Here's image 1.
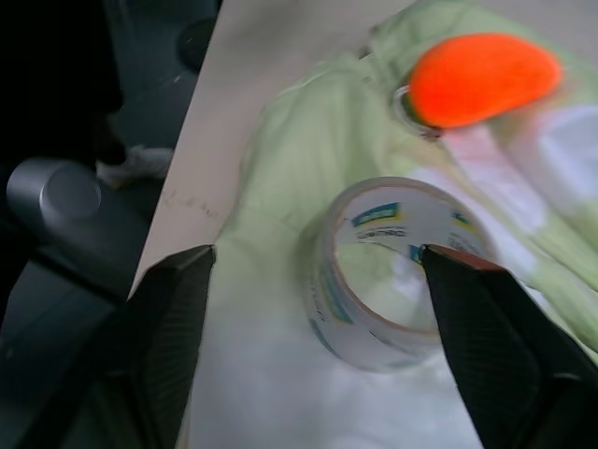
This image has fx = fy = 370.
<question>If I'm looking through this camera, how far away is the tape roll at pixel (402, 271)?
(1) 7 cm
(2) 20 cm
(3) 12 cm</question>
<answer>(2)</answer>
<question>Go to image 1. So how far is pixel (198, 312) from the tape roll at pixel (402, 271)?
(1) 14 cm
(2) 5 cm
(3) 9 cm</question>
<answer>(1)</answer>
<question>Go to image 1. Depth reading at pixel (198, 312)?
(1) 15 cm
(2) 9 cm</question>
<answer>(2)</answer>
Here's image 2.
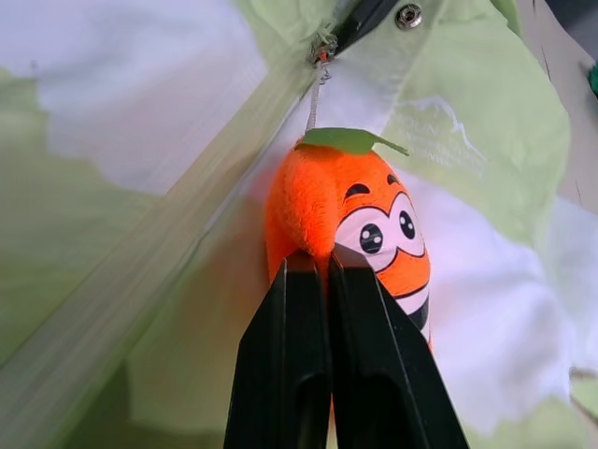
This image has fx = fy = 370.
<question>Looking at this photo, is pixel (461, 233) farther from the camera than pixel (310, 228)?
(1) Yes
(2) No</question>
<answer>(1)</answer>
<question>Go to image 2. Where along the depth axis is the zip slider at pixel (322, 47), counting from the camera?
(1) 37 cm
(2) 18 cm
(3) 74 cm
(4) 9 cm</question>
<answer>(2)</answer>
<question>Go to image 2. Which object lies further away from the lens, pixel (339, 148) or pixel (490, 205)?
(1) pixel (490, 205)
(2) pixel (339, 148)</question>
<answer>(1)</answer>
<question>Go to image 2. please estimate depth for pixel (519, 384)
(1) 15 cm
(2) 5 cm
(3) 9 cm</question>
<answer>(1)</answer>
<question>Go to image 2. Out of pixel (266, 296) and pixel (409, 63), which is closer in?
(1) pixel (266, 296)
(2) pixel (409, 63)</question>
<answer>(1)</answer>
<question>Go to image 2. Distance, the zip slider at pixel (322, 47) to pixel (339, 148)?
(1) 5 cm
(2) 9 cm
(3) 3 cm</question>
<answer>(2)</answer>
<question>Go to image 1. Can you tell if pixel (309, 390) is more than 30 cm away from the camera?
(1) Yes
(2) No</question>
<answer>(2)</answer>
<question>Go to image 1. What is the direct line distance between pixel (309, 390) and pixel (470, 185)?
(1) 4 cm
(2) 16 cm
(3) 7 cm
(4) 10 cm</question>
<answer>(2)</answer>
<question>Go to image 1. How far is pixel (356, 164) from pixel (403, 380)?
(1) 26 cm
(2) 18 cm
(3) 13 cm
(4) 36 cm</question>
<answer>(3)</answer>
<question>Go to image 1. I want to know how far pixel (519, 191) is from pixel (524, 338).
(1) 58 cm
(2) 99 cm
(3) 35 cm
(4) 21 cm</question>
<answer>(4)</answer>
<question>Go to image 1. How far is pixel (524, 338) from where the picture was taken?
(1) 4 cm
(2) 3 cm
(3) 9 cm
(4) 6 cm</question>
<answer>(4)</answer>
